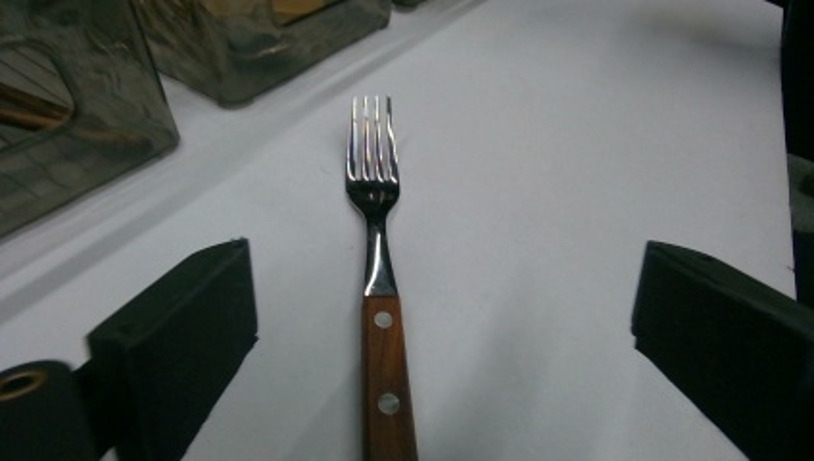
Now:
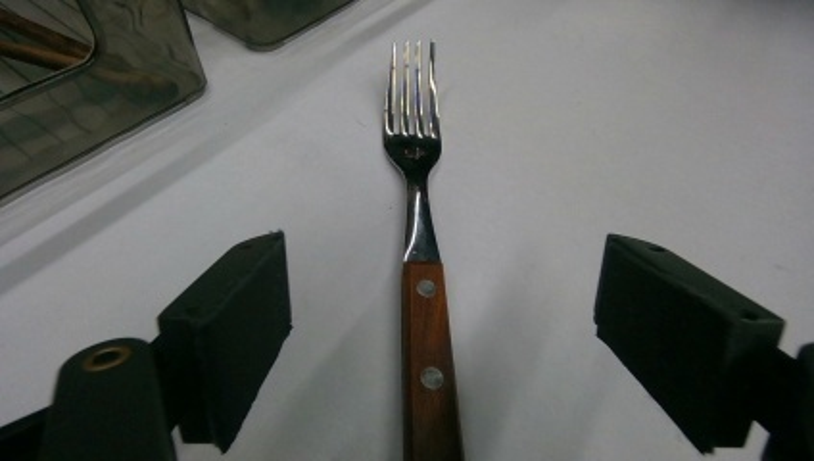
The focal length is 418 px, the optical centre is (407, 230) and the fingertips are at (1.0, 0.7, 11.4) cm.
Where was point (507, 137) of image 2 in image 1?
[462, 179]
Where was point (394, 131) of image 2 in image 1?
[356, 177]
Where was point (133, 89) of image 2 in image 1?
[108, 146]
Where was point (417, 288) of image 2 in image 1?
[375, 320]
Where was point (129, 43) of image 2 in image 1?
[106, 105]
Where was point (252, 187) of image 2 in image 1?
[221, 233]
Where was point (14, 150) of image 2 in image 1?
out of view
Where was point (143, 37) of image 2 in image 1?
[119, 99]
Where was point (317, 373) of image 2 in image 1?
[280, 406]
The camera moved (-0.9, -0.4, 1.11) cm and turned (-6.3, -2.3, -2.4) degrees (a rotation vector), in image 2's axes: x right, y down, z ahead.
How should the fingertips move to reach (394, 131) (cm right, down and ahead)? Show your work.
Match in image 1: (356, 177)
Lens distortion: small
With the camera's turn undone = (356, 177) rotated by (6.3, 2.3, 2.4) degrees = (375, 128)
Disparity in x = 375 - 394 = -19 px
Pixels from centre = 375 - 407 = -32 px
Depth = (focal length · move right - pixels from centre · move ahead) / disparity = (418 · (-0.9) - (-32) · 1.11) / (-19) = (-376.2 - (-35.52)) / (-19) = -340.68 / (-19) = 17.9 cm
Right of the camera = (x - centre x) · depth / focal length = (394 - 407) · 17.9 / 418 = -0.6 cm
Down from the camera = (y - centre y) · depth / focal length = (131 - 230) · 17.9 / 418 = -4.2 cm
From the fingertips = (right, down, depth) - fingertips = (-0.6, -4.2, 17.9) - (1.0, 0.7, 11.4) = (-1.6, -4.9, 6.5) cm
Between the fingers? no
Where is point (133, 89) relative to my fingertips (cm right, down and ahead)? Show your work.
Match in image 1: (108, 146)
Lens distortion: small
With the camera's turn undone = (108, 146) rotated by (6.3, 2.3, 2.4) degrees = (129, 88)
Disparity in x = 129 - 133 = -4 px, too small to triangulate
Depth by eye ≈ 15.3 cm
Right of the camera = (x - centre x) · depth / focal length = (133 - 407) · 15.3 / 418 = -10.0 cm
Down from the camera = (y - centre y) · depth / focal length = (89 - 230) · 15.3 / 418 = -5.2 cm
From the fingertips = (right, down, depth) - fingertips = (-10.0, -5.2, 15.3) - (1.0, 0.7, 11.4) = (-11.0, -5.9, 3.9) cm
Between the fingers? no
